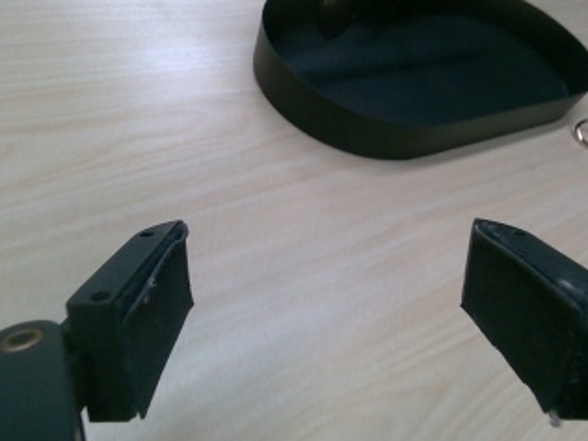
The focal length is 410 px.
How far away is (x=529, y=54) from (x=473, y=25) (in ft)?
0.191

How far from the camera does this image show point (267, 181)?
213 mm

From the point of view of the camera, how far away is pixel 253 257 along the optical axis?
0.186m

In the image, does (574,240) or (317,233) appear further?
(574,240)

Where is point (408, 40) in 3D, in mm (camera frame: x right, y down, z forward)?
(94, -149, 332)

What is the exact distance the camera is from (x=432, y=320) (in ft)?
0.622

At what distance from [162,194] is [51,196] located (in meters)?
0.048

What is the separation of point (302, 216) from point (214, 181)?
4.8cm

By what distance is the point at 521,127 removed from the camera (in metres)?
0.295

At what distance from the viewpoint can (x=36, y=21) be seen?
239mm

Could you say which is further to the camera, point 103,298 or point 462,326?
point 462,326

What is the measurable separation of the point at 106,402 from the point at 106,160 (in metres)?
0.154

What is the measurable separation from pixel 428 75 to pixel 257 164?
0.175 metres

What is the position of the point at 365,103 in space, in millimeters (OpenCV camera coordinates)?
(48, -79, 272)

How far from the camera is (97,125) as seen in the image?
0.676ft

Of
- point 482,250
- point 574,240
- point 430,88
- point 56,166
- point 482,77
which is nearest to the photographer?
point 482,250

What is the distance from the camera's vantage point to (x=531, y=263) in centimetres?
7.9

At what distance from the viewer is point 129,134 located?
208 mm

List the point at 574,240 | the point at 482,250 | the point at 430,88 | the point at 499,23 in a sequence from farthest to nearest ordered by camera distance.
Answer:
the point at 499,23 → the point at 430,88 → the point at 574,240 → the point at 482,250

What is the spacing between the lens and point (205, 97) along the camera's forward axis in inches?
9.35

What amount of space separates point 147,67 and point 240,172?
0.305 ft

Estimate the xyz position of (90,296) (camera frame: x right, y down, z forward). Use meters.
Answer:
(-0.033, 0.012, 0.065)

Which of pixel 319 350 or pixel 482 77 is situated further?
pixel 482 77
